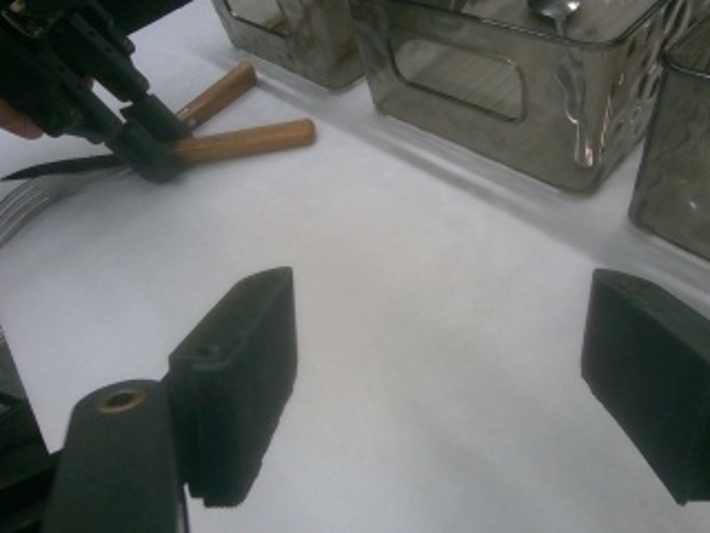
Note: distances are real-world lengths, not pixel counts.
Point (662, 371) lies at a distance from point (688, 363) of about 7 mm.
The distance separating point (360, 67) and point (236, 165) is roughly 106 mm.
The straight-line distance between point (156, 365) and point (686, 363) is 212 mm.
Point (360, 67) lies at roughly 324 mm from the camera.
From the viewpoint, point (236, 165) is farther than point (686, 363) by approximately 239 mm.
In this image, the depth of point (688, 363) is roughly 67 mm.
In this photo, of point (156, 365) and point (662, 371), the one closer to the camera is point (662, 371).
